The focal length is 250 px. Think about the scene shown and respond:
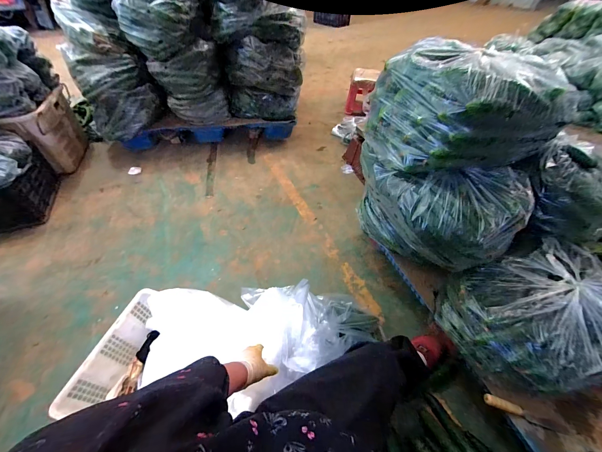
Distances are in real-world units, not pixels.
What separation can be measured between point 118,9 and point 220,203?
1.01 m

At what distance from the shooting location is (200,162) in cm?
162.6

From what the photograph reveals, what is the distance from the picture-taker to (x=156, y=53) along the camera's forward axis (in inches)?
51.10

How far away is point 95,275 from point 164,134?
99.9 cm

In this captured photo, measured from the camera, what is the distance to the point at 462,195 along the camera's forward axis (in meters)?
0.63

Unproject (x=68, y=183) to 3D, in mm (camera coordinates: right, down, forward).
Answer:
(-1317, -242, 1437)

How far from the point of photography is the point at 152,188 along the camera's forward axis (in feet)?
4.64

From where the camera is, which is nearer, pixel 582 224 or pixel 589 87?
pixel 582 224

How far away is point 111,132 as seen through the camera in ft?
4.94

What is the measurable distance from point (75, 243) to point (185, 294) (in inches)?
28.95

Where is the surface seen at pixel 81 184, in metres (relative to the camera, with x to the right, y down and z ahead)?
(-1.240, -0.234, 1.439)

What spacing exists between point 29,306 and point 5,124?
94.0 cm

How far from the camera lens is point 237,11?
4.378 feet

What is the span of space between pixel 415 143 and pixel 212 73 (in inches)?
53.37

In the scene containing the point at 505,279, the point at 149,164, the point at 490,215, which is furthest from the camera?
the point at 149,164

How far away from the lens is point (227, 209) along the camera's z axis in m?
1.33

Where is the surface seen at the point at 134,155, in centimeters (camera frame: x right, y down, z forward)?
(-109.4, -46.3, 167.1)

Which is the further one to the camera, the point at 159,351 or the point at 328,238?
the point at 328,238

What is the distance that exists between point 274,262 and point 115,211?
0.86m

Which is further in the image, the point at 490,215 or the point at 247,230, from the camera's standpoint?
the point at 247,230

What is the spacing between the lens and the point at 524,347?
2.026ft

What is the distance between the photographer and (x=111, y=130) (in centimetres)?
150.5

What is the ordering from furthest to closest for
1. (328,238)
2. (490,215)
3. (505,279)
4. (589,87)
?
(589,87) → (328,238) → (505,279) → (490,215)
